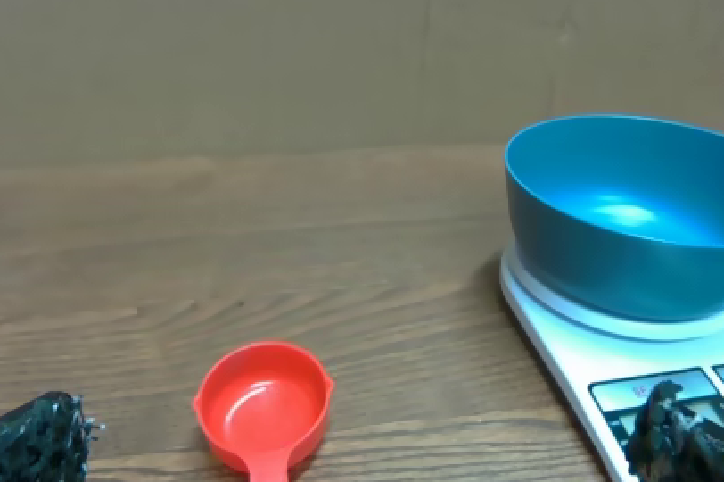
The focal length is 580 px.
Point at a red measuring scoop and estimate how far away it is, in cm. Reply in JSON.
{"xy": [268, 386], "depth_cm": 31.0}
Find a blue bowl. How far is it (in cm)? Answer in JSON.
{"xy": [660, 211], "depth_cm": 40.4}
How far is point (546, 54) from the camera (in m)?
0.606
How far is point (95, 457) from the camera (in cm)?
28.5
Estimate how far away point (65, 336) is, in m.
0.362
